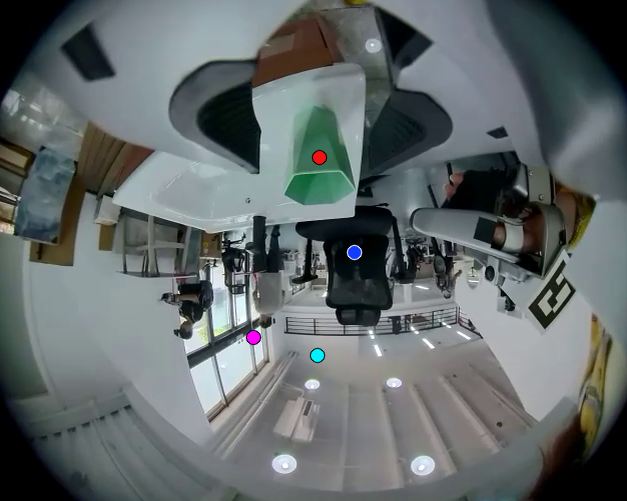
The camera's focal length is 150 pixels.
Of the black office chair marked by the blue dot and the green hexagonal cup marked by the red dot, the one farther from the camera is the black office chair.
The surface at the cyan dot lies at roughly 532.0 centimetres from the camera.
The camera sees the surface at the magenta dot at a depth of 433.8 centimetres.
